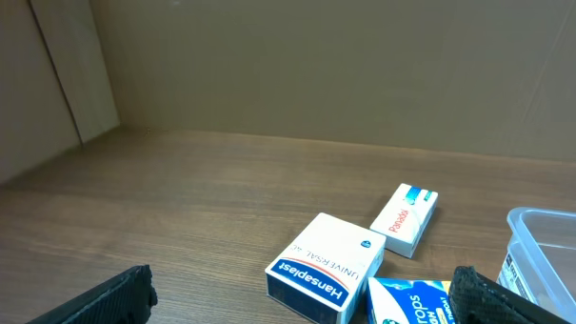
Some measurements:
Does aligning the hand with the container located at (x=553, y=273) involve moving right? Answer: Yes
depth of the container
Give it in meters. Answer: The container has a depth from the camera of 0.191 m.
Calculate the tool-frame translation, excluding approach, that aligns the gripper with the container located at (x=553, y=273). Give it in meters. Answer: To center the container located at (x=553, y=273) on the tool axis, the gripper moves 0.157 m right and 0.068 m down.
